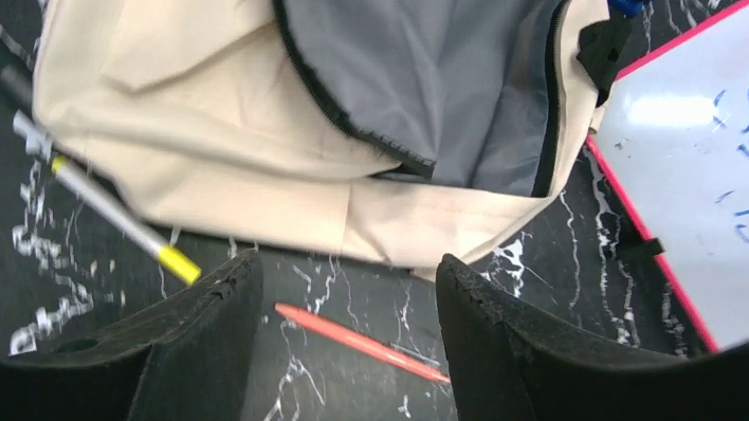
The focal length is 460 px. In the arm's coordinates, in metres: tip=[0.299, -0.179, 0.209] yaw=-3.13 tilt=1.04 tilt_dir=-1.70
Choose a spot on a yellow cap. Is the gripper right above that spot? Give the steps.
Yellow cap: at (177, 262)
Going straight down, the gripper lands at: (292, 270)
Error right in the picture ≈ -0.080 m
Error up in the picture ≈ 0.004 m
Picture right, in the arm's axes = (cos(yaw), sin(yaw)) = (cos(-3.13), sin(-3.13)) = (-1.000, -0.012)
Picture up, in the arm's axes = (-sin(yaw), cos(yaw)) = (0.012, -1.000)
Move = error right · picture right + error up · picture up = -0.080 · (-1.000, -0.012) + 0.004 · (0.012, -1.000) = (0.080, -0.003) m
Goal = tip + move = (0.299, -0.179) + (0.080, -0.003) = (0.379, -0.182) m
Length of the move = √(0.080² + (-0.003)²) = 0.080 m
Lined up (within 0.02 m)? 0.080 ≥ 0.02, so no
